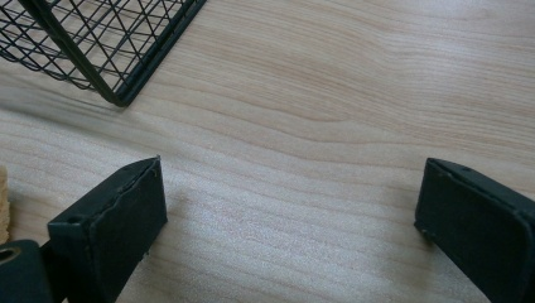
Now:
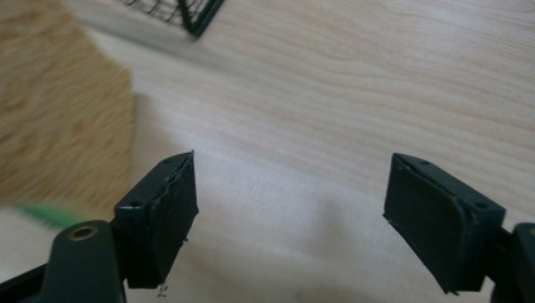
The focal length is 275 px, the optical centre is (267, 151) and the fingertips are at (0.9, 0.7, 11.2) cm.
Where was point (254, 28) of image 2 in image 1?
[204, 87]
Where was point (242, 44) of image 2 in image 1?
[187, 110]
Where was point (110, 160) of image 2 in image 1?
out of view
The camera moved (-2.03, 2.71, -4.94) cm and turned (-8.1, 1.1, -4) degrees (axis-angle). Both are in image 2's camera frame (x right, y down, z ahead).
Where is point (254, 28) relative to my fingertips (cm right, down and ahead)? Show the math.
Match in image 1: (204, 87)
Lens distortion: small
Corrected for the turn = (204, 87) rotated by (8.1, -1.1, 4) degrees = (202, 39)
Disparity in x = 202 − 254 = -52 px
Pixels from centre = 202 − 267 = -65 px
Depth = (focal length × move right − pixels from centre × move ahead) / disparity = (275 × (-2.03) − (-65) × (-4.94)) / (-52) = (-558.25 − 321.1) / (-52) = -879.35 / (-52) = 16.9 cm
Right of the camera = (x − centre x) × depth / focal length = (254 − 267) × 16.9 / 275 = -0.8 cm
Down from the camera = (y − centre y) × depth / focal length = (28 − 151) × 16.9 / 275 = -7.6 cm
Offset = (right, down, depth) − fingertips = (-0.8, -7.6, 16.9) − (0.9, 0.7, 11.2) = (-1.7, -8.3, 5.7) cm
Between the fingers? no
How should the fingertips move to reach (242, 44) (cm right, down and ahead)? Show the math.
Match in image 1: (187, 110)
Lens distortion: small
Corrected for the turn = (187, 110) rotated by (8.1, -1.1, 4) degrees = (183, 63)
Disparity in x = 183 − 242 = -59 px
Pixels from centre = 183 − 267 = -84 px
Depth = (focal length × move right − pixels from centre × move ahead) / disparity = (275 × (-2.03) − (-84) × (-4.94)) / (-59) = (-558.25 − 414.96) / (-59) = -973.21 / (-59) = 16.5 cm
Right of the camera = (x − centre x) × depth / focal length = (242 − 267) × 16.5 / 275 = -1.5 cm
Down from the camera = (y − centre y) × depth / focal length = (44 − 151) × 16.5 / 275 = -6.4 cm
Offset = (right, down, depth) − fingertips = (-1.5, -6.4, 16.5) − (0.9, 0.7, 11.2) = (-2.4, -7.1, 5.3) cm
Between the fingers? no
